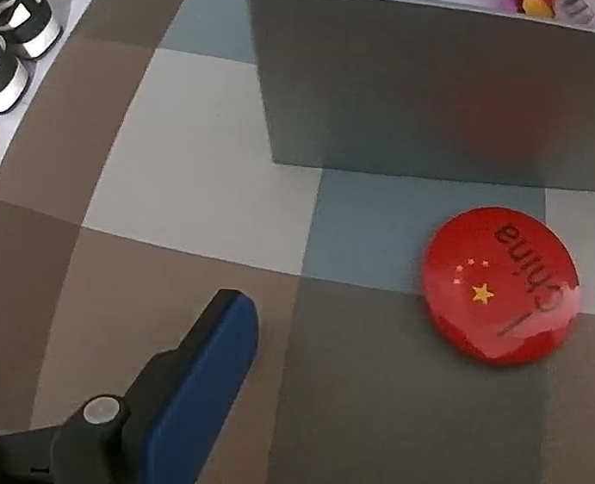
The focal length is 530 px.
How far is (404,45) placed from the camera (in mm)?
94

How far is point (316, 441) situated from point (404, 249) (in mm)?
53

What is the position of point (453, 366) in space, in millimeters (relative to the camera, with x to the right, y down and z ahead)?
(36, 30, 121)

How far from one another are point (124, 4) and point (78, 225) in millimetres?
83

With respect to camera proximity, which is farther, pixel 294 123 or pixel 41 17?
pixel 41 17

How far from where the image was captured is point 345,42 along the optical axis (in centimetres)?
9.6

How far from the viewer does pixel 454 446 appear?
0.11m

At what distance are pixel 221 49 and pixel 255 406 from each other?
10.6 centimetres

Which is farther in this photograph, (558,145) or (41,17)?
(41,17)

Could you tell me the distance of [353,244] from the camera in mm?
135

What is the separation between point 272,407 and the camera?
4.76 inches

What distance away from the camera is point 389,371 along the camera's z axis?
122 mm

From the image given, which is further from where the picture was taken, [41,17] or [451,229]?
[41,17]

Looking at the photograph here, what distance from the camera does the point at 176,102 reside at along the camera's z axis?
153 millimetres

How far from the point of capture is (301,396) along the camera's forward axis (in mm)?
121

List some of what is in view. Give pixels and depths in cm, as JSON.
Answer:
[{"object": "open grey cardboard box", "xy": [528, 126], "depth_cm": 11.0}]

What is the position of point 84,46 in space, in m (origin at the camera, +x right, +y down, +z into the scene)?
(-0.077, -0.062, 0.164)

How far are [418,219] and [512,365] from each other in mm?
45
